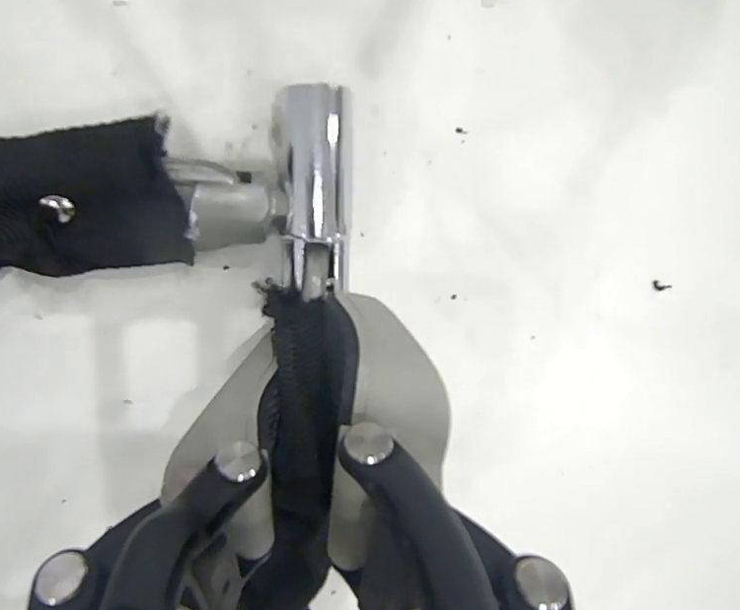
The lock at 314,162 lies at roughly 11 cm from the camera.
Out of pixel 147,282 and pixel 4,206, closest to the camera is pixel 4,206.
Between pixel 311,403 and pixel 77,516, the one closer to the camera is pixel 311,403.
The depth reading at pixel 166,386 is 12 cm.
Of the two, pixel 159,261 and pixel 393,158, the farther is pixel 393,158.
